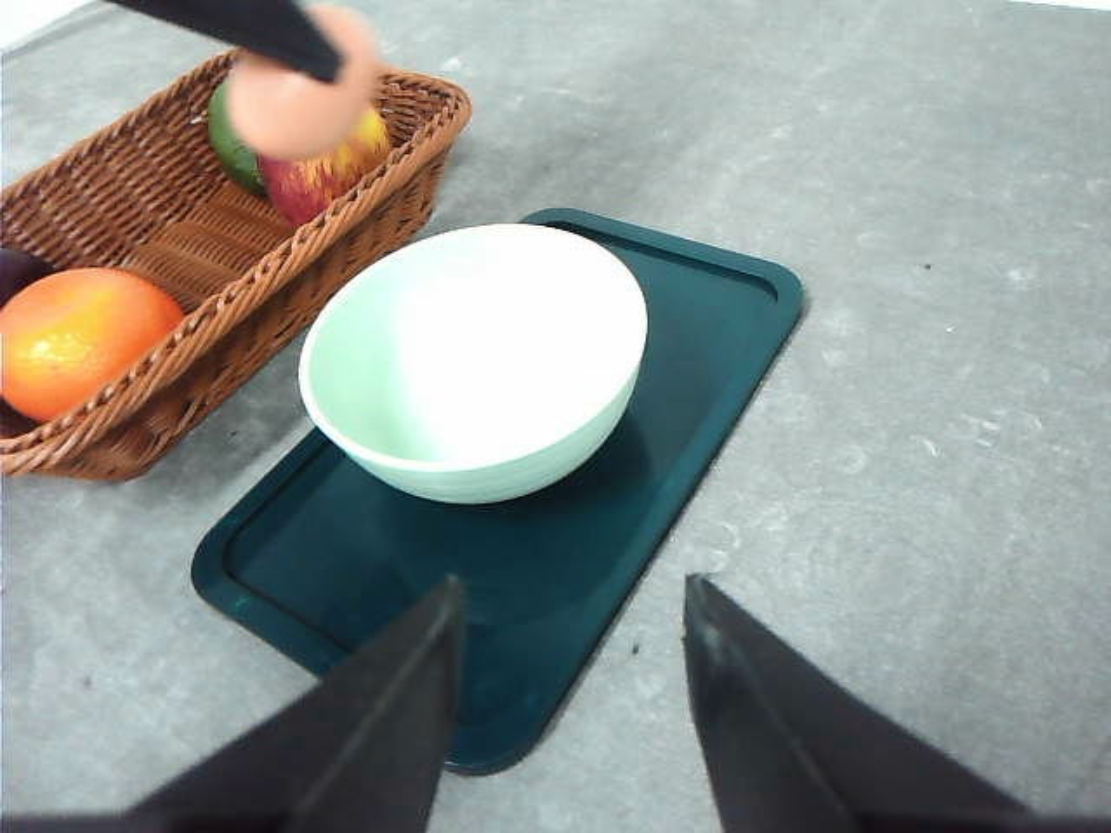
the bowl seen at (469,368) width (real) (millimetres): 129
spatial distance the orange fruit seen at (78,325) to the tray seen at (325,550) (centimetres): 14
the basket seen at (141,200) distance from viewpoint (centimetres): 46
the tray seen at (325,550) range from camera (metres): 0.32
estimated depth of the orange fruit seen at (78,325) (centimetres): 32
